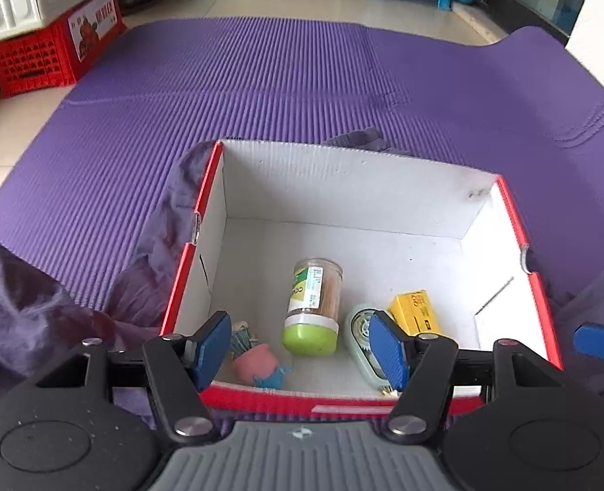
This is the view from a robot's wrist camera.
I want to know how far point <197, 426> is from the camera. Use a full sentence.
Relative to the camera, point <197, 426> sits at a depth of 61 mm.
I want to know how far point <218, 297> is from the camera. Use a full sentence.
Relative to the camera, point <218, 297> sits at a depth of 341 mm.
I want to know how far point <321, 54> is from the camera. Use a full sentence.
Relative to the camera, point <321, 54> sits at a depth of 702 mm.
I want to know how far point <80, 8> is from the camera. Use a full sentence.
Relative to the camera, point <80, 8> sits at a depth of 567 mm.
